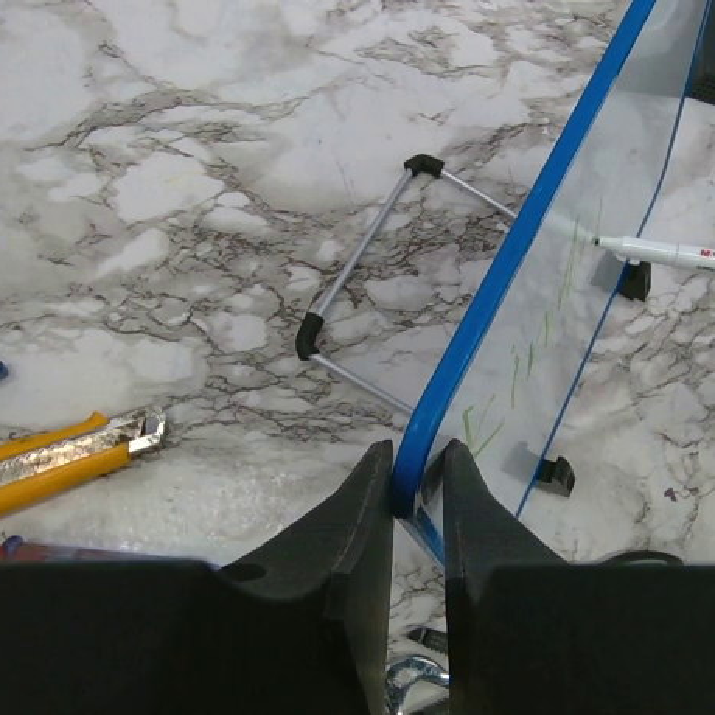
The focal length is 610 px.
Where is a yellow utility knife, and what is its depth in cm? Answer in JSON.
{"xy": [5, 477], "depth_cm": 27.5}
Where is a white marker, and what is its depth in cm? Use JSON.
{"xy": [676, 255], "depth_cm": 22.9}
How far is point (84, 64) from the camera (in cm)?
34.9
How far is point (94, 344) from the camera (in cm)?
31.0
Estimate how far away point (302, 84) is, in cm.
38.1
